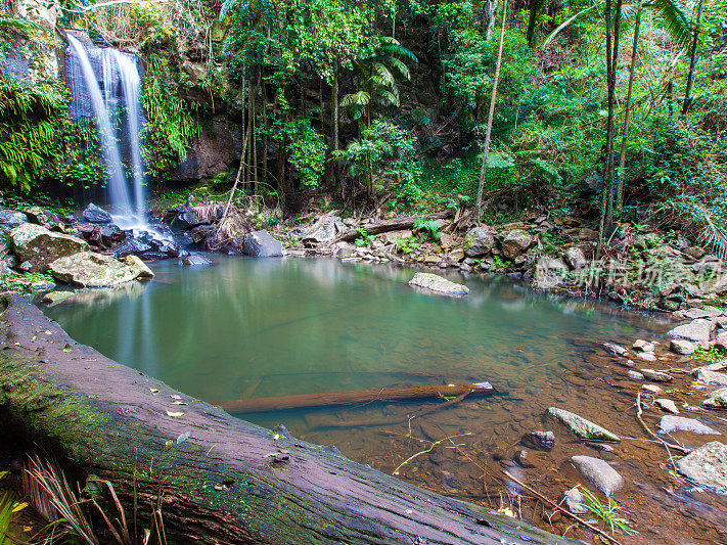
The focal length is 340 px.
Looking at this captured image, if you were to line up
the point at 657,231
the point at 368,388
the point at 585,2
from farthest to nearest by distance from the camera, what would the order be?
the point at 585,2
the point at 657,231
the point at 368,388

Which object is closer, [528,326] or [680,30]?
[528,326]

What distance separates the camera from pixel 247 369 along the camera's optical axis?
3478mm

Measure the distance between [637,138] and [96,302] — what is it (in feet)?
37.5

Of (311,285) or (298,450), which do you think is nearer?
(298,450)

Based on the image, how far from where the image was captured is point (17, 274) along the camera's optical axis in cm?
625

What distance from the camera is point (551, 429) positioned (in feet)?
8.33

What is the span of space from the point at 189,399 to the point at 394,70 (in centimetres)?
1602

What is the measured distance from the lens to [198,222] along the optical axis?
12.6 m

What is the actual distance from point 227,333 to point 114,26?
15.1 meters

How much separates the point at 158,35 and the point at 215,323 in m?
14.1

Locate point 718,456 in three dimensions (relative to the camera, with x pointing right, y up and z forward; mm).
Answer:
(2076, -1079, 2072)

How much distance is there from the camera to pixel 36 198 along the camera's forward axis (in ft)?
36.7

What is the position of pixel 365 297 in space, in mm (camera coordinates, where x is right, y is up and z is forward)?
(28, -488, 6844)

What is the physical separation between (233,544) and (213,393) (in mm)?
2028

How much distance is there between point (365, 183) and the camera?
14.4m

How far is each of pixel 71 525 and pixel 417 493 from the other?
1381mm

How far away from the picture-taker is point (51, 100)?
10.6 m

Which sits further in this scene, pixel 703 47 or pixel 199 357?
pixel 703 47

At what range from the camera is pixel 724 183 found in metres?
6.64

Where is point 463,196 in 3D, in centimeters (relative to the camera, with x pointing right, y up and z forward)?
(344, 262, 1194)

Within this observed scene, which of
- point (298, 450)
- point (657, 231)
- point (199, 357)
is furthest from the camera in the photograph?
point (657, 231)

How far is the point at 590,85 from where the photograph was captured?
11206 mm
